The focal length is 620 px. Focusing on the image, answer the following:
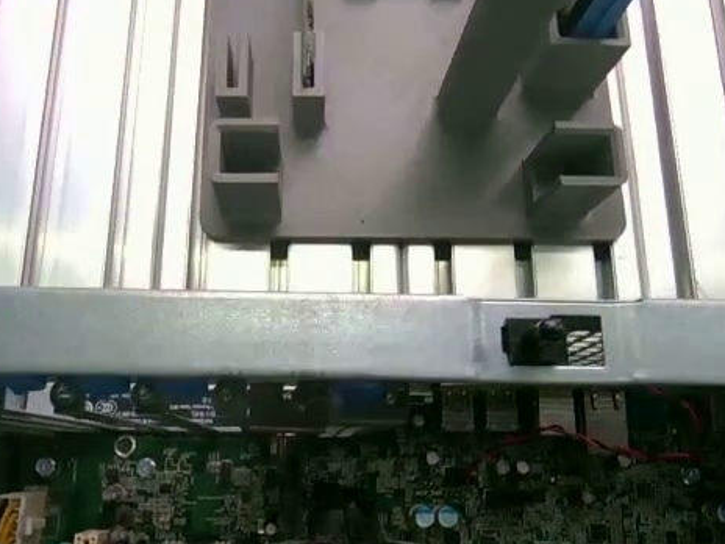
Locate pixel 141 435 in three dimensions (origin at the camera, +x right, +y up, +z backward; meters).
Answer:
(-0.093, -0.069, -0.249)

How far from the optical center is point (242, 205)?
281mm

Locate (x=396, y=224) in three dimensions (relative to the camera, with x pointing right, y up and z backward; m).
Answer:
(0.016, 0.023, -0.305)

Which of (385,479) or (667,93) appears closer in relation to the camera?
(385,479)

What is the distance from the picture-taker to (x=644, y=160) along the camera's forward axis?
1.095ft

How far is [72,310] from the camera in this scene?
11.2cm

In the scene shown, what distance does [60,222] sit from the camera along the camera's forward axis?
0.29 metres

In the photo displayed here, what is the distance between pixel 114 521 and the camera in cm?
23.7

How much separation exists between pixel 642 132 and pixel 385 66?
0.458 ft

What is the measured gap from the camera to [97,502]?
0.24 m

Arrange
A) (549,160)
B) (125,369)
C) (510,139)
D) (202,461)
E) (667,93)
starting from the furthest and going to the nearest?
1. (667,93)
2. (510,139)
3. (549,160)
4. (202,461)
5. (125,369)

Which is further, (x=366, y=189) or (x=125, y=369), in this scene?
(x=366, y=189)

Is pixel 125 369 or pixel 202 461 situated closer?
pixel 125 369

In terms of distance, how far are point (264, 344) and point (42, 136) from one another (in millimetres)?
255

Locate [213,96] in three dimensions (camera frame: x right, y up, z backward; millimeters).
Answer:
(-76, 89, -314)

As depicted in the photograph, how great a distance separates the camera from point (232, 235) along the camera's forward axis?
0.973 feet

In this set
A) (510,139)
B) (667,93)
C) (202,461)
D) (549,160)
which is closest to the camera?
(202,461)

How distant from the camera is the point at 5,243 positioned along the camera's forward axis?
28.6cm

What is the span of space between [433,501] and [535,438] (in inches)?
1.98

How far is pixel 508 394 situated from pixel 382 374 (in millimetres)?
151

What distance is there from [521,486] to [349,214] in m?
0.15

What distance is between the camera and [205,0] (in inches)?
13.35

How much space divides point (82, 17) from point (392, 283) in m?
0.22
